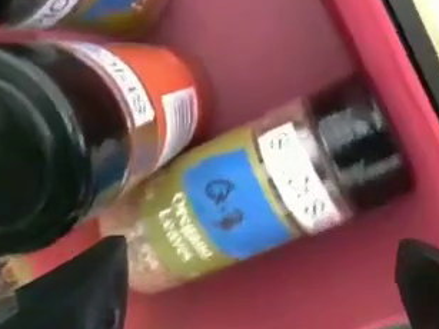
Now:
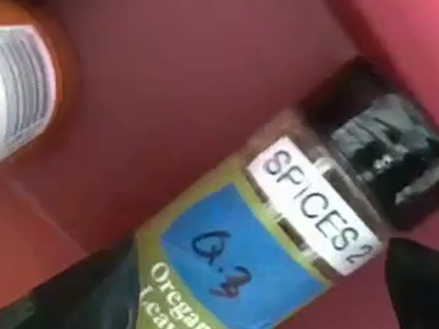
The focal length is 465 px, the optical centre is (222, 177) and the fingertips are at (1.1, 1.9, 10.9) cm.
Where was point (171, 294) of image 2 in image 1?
[184, 218]
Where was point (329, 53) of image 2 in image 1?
[335, 64]
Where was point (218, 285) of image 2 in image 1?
[218, 220]
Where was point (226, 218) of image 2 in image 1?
[234, 173]
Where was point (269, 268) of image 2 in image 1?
[256, 215]
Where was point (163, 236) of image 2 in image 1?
[186, 174]
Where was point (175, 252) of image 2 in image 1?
[192, 189]
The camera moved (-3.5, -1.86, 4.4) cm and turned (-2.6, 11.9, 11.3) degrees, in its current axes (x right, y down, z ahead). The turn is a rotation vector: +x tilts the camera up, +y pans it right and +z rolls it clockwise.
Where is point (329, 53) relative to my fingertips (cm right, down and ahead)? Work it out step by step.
Match in image 1: (335, 64)
Lens distortion: small
Without the rotation = (335, 64) rotated by (2.6, -11.9, -11.3) degrees = (212, 34)
Shift in x = 212 - 329 = -117 px
Pixels from centre = 212 - 222 = -10 px
Depth = (focal length * move right - pixels from centre * move ahead) / shift = (465 * (-3.5) - (-10) * 4.4) / (-117) = (-1627.5 - (-44)) / (-117) = -1583.5 / (-117) = 13.5 cm
Right of the camera = (x - centre x) * depth / focal length = (329 - 222) * 13.5 / 465 = 3.1 cm
Down from the camera = (y - centre y) * depth / focal length = (53 - 177) * 13.5 / 465 = -3.6 cm
From the fingertips = (right, down, depth) - fingertips = (3.1, -3.6, 13.5) - (1.1, 1.9, 10.9) = (2.0, -5.5, 2.6) cm
Between the fingers? no
